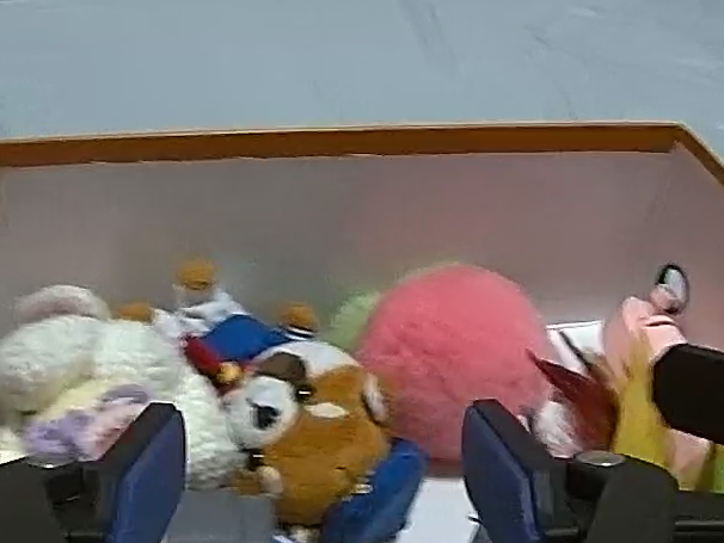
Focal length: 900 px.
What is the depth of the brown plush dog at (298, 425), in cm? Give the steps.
Real size ≈ 5.6 cm
Opposite edges: (244, 375), (360, 482)
Apparent size = √((360 - 244)² + (482 - 375)²) = 158 px
Depth = focal length · real size / apparent size = 900 · 5.6 / 158 = 31.9 cm
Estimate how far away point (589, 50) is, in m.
0.783
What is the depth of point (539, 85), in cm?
70.1
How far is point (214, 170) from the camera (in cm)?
33.9
